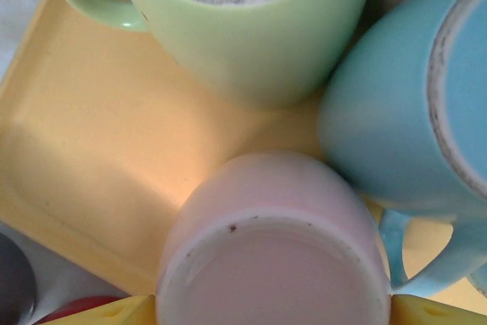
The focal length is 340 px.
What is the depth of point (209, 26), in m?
0.076
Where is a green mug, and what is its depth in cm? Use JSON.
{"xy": [254, 46], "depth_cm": 8.3}
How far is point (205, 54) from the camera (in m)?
0.090
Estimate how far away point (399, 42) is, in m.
0.080
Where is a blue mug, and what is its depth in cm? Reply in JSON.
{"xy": [399, 122], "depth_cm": 7.8}
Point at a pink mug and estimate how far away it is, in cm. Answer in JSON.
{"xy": [271, 292], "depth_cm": 7.7}
